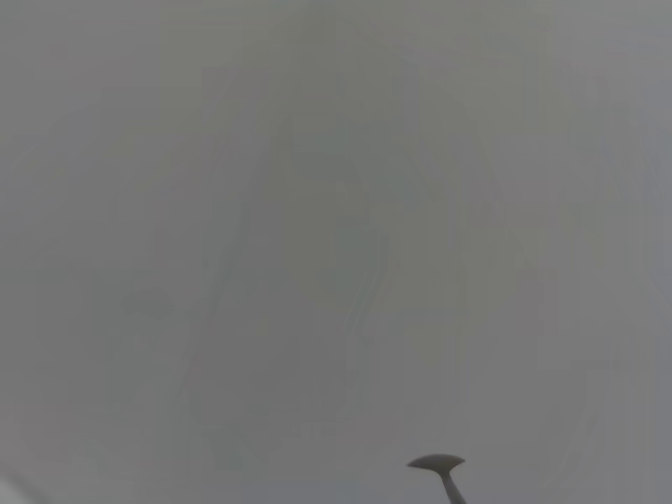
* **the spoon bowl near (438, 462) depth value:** 16 inches
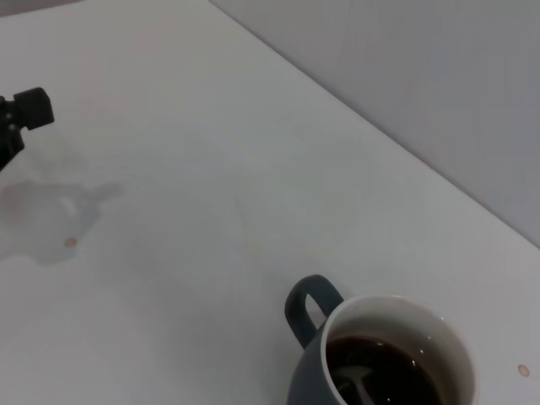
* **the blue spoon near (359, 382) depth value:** 12 inches
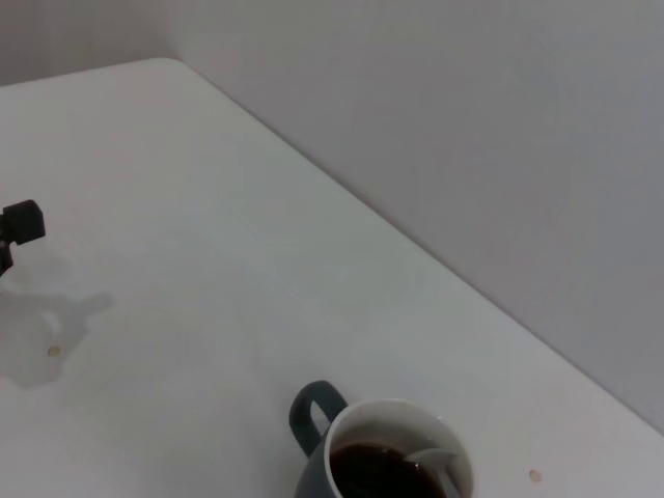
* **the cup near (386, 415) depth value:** 14 inches
